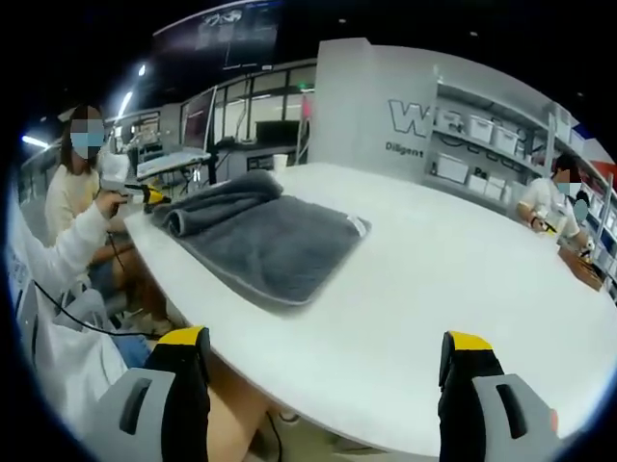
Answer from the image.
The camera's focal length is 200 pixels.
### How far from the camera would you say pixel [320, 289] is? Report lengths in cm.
27.4 cm.

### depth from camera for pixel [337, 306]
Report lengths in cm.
25.1 cm.

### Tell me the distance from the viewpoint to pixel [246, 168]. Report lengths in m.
2.186 m.

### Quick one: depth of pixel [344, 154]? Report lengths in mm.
2725 mm.

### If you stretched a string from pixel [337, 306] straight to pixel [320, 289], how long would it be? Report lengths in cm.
3.7 cm.

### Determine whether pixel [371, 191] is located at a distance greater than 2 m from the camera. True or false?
False.

